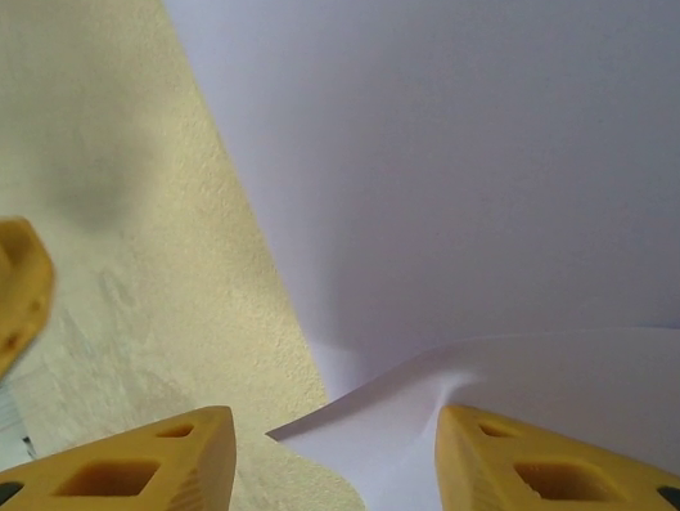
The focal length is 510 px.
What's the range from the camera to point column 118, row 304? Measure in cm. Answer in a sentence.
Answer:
The camera is 19.5cm from point column 118, row 304.
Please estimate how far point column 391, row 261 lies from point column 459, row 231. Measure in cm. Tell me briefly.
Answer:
~1.6cm
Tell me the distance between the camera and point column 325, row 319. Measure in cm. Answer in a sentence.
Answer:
The camera is 10.8cm from point column 325, row 319.
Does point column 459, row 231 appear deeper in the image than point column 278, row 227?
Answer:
No.
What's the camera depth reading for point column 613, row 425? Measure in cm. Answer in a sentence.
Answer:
I'd estimate 7.1cm.
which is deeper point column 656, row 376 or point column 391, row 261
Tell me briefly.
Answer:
Point column 391, row 261, I'd say.
